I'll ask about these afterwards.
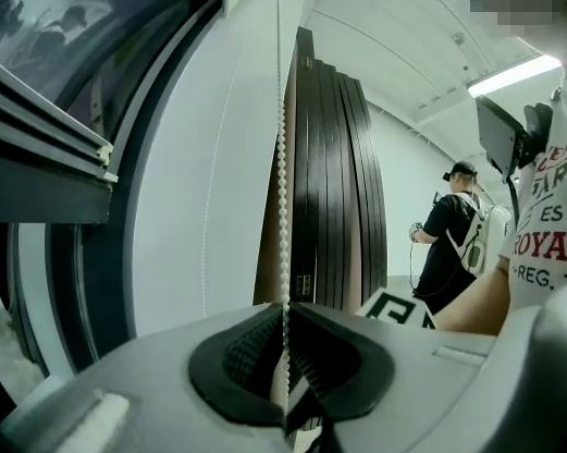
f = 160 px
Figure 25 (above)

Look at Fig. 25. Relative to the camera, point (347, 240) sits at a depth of 526 millimetres.
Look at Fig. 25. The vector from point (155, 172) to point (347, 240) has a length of 550 millimetres.
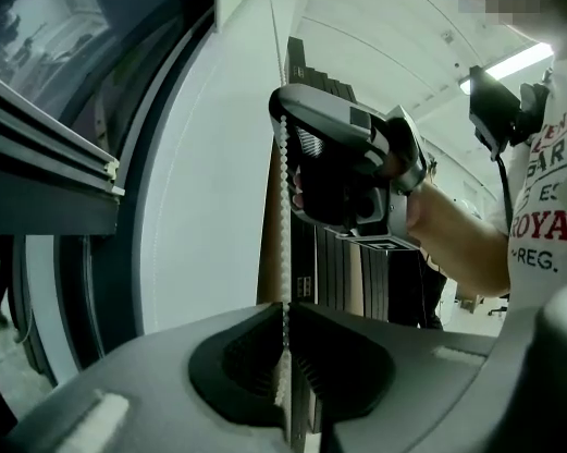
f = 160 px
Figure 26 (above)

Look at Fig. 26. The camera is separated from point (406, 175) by 121 millimetres.
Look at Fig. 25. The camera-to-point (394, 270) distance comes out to 1695 millimetres.
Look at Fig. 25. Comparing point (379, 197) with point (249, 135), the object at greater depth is point (379, 197).
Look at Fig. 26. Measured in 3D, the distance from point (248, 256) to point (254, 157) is 203 millimetres.
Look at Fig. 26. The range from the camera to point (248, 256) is 313 millimetres.
